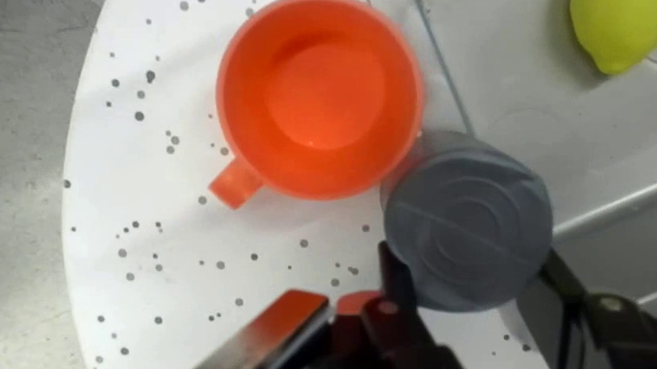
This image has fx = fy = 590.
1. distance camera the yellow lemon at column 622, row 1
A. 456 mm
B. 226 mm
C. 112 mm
B
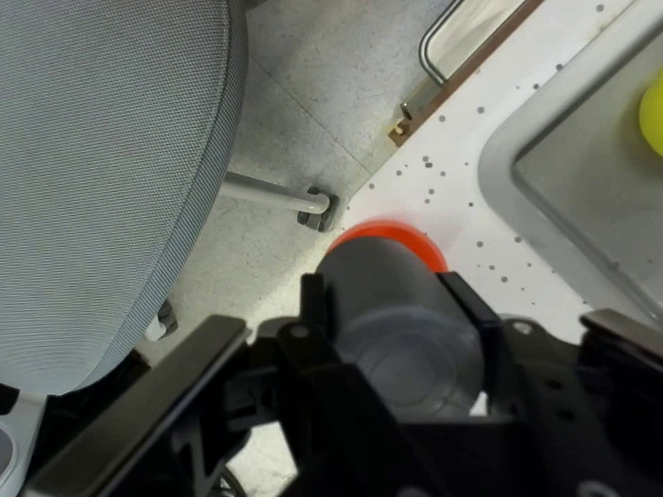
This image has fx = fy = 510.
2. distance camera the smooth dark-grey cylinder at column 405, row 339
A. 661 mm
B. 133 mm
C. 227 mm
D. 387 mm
B
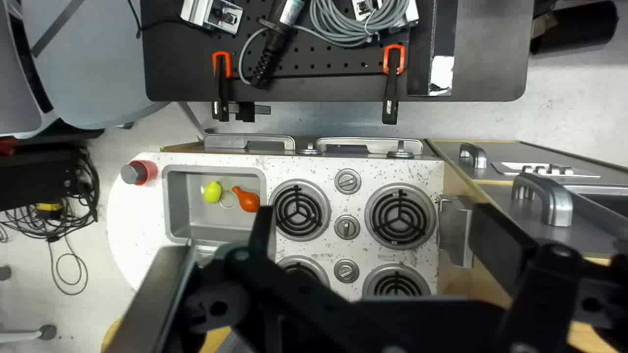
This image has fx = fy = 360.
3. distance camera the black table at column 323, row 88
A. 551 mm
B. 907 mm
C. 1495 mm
A
